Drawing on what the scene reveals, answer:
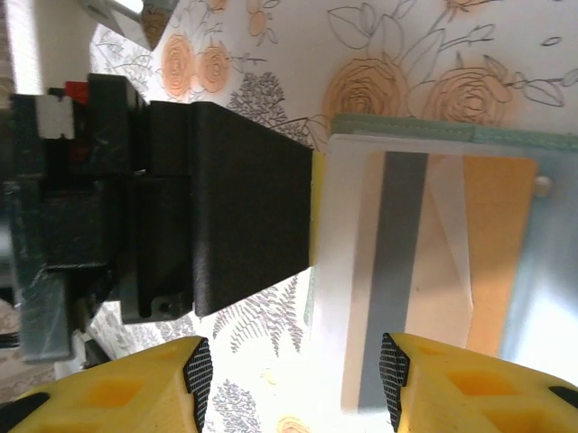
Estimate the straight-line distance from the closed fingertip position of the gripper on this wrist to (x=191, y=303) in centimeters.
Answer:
3.4

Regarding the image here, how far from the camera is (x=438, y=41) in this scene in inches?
4.85

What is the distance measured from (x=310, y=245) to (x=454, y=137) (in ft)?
0.20

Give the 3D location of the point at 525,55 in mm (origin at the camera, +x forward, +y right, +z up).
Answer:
(107, 72, 50)

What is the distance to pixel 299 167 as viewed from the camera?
0.339 feet

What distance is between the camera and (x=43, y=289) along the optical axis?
74 mm

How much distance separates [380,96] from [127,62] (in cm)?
23.1

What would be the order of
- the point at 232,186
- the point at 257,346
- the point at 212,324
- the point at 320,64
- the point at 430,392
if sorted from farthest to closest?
the point at 212,324 > the point at 257,346 > the point at 320,64 > the point at 232,186 > the point at 430,392

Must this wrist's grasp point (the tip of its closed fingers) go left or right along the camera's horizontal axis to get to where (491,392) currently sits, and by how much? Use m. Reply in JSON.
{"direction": "right", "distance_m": 0.038}

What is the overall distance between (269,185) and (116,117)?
0.137 feet

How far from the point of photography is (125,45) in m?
0.28

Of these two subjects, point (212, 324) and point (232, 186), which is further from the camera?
point (212, 324)

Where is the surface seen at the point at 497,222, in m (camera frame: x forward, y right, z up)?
(0.109, 0.064, -0.002)

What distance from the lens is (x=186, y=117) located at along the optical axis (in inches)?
3.67

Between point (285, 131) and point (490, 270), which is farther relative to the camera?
point (285, 131)

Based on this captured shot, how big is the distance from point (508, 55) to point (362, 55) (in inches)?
2.12

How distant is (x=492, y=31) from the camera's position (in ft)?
0.37

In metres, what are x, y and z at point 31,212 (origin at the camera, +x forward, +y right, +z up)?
(0.072, -0.054, 0.001)

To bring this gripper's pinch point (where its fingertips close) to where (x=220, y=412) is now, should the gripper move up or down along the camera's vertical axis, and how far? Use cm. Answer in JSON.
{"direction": "down", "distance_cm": 11.2}

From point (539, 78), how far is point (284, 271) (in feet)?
0.32

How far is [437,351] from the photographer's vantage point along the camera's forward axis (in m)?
0.08

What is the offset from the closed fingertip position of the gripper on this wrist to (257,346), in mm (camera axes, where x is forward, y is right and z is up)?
(127, -22, -46)

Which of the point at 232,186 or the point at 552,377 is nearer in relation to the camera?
the point at 552,377

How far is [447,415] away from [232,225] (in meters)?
0.06

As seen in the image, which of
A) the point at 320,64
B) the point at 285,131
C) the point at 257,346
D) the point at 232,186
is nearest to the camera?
the point at 232,186

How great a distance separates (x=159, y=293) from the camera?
0.327 feet

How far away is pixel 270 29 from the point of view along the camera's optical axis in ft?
0.57
